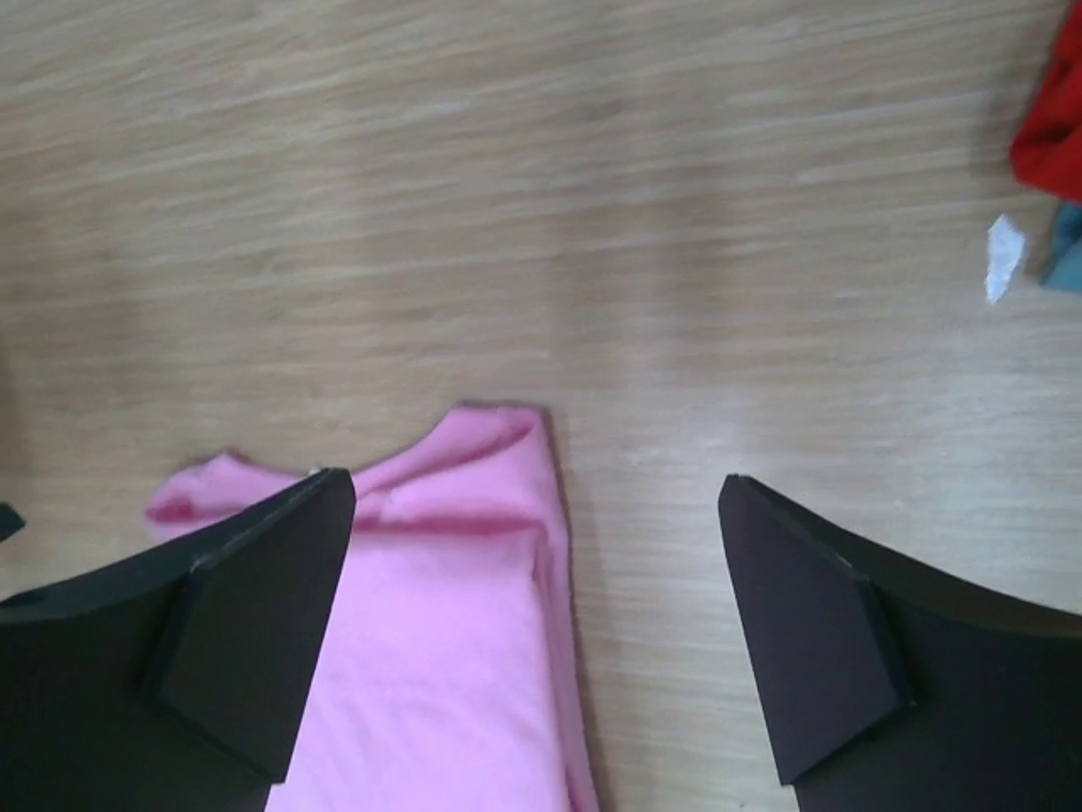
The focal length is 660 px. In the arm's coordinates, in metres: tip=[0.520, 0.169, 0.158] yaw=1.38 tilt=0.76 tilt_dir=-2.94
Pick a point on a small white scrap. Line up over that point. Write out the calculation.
Small white scrap: pixel (1005, 237)
Where the gripper would land: (648, 393)
Gap right in the picture ≈ 0.119 m
Gap up in the picture ≈ 0.062 m
Picture right, in the arm's axes = (cos(yaw), sin(yaw)) = (cos(1.38), sin(1.38)) = (0.190, 0.982)
Picture up, in the arm's axes = (-sin(yaw), cos(yaw)) = (-0.982, 0.190)
Move = gap right × picture right + gap up × picture up = 0.119 × (0.190, 0.982) + 0.062 × (-0.982, 0.190) = (-0.038, 0.129) m
Target = tip + move = (0.520, 0.169) + (-0.038, 0.129) = (0.482, 0.298) m
Distance to move = √((-0.038)² + 0.129²) = 0.134 m
Already lined up (within 0.02 m)? 0.134 ≥ 0.02, so no
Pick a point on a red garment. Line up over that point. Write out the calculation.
Red garment: pixel (1045, 151)
Where the gripper would land: (648, 393)
Gap right in the picture ≈ 0.122 m
Gap up in the picture ≈ 0.086 m
Picture right, in the arm's axes = (cos(yaw), sin(yaw)) = (cos(1.38), sin(1.38)) = (0.190, 0.982)
Picture up, in the arm's axes = (-sin(yaw), cos(yaw)) = (-0.982, 0.190)
Move = gap right × picture right + gap up × picture up = 0.122 × (0.190, 0.982) + 0.086 × (-0.982, 0.190) = (-0.061, 0.136) m
Target = tip + move = (0.520, 0.169) + (-0.061, 0.136) = (0.459, 0.305) m
Distance to move = √((-0.061)² + 0.136²) = 0.149 m
Already lined up (within 0.02 m)? 0.149 ≥ 0.02, so no
